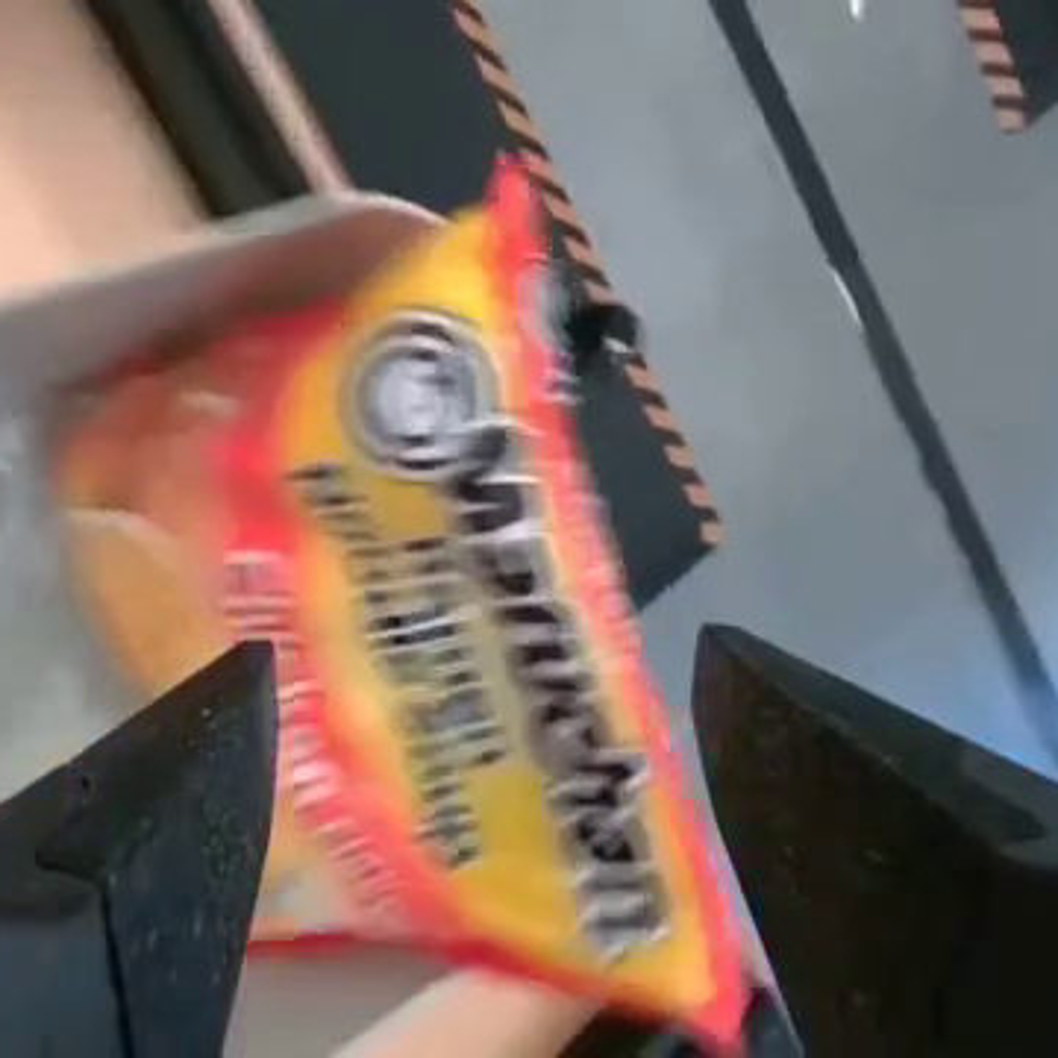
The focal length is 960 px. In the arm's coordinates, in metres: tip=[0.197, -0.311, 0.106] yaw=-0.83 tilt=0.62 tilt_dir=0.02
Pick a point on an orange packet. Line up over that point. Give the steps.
Orange packet: at (448, 589)
Where the gripper would land: (322, 669)
Gap right in the picture ≈ 0.016 m
Gap up in the picture ≈ 0.013 m
Picture right, in the arm's axes = (cos(yaw), sin(yaw)) = (cos(-0.83), sin(-0.83)) = (0.675, -0.738)
Picture up, in the arm's axes = (-sin(yaw), cos(yaw)) = (0.738, 0.675)
Move = gap right × picture right + gap up × picture up = 0.016 × (0.675, -0.738) + 0.013 × (0.738, 0.675) = (0.020, -0.003) m
Target = tip + move = (0.197, -0.311) + (0.020, -0.003) = (0.217, -0.314) m
Length of the move = √(0.020² + (-0.003)²) = 0.02022 m
Lined up to begin with (within 0.02 m)? 0.02022 ≥ 0.02, so no
